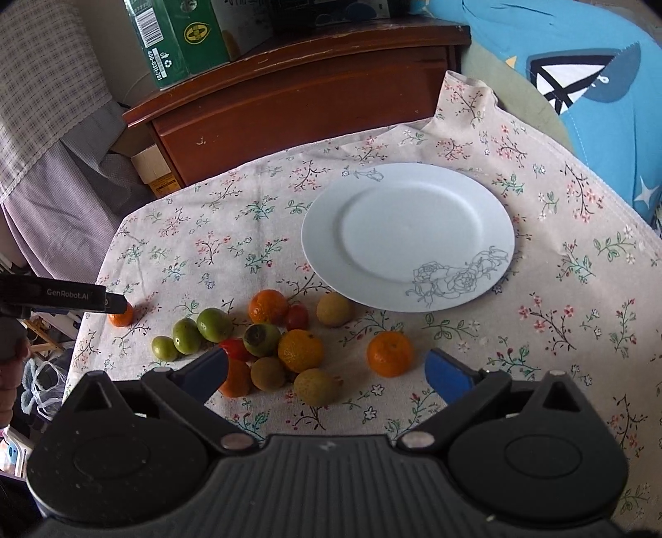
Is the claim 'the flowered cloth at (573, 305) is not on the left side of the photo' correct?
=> Yes.
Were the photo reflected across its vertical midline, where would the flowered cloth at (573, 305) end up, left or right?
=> Left.
